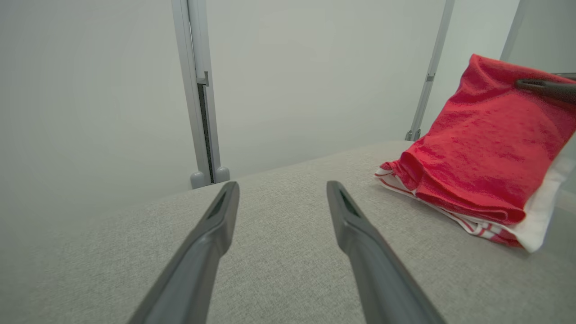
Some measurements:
**Please report the distance between the lens and the spot at pixel [343, 96]. I need it in centimeters. No need to be exact.**
78

**What's the distance from my viewpoint to the spot at pixel [115, 123] (centimeters)? No need to be exact.**
48

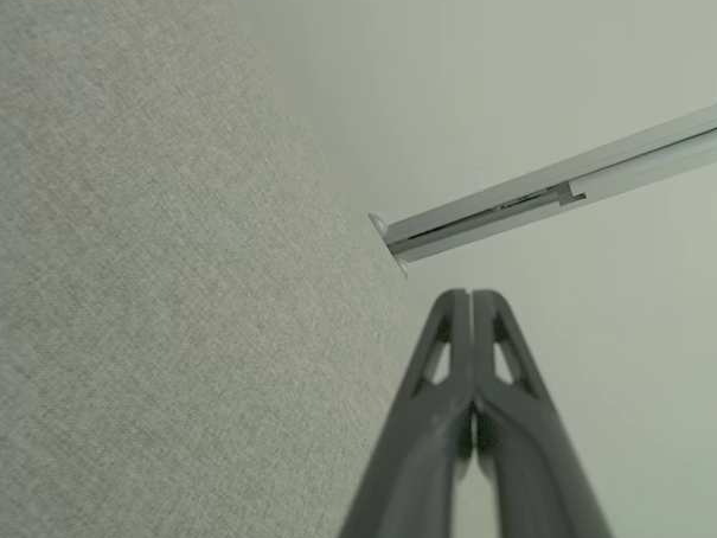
**Please report the distance between the lens and the spot at pixel [689, 178]. I need it in centimeters. No need to be exact.**
66

**What's the distance from my viewpoint to the spot at pixel [215, 140] (centimeters)? No need to be exact.**
28

